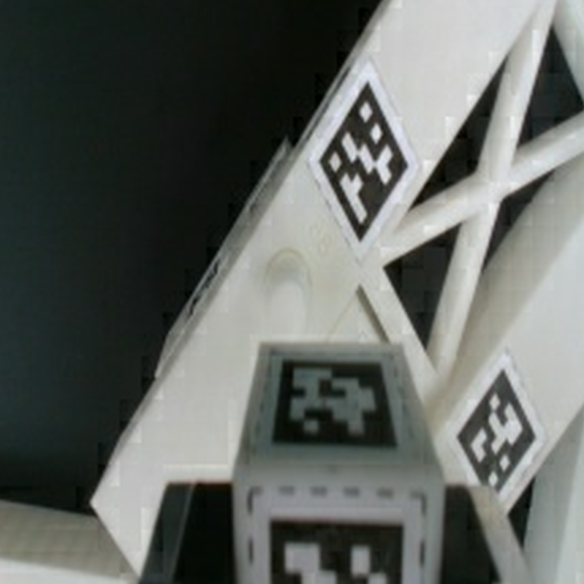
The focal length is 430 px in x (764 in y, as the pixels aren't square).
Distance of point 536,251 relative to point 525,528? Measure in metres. Straight line: 0.164 metres.
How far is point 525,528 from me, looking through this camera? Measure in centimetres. Point 525,528 sits about 26.8 centimetres away.
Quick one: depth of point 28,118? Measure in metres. Roughly 0.224 metres from the viewpoint.
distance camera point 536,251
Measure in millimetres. It's 146 millimetres away.
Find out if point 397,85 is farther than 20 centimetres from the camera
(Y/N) N
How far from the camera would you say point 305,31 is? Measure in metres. Roughly 0.221 metres from the viewpoint.
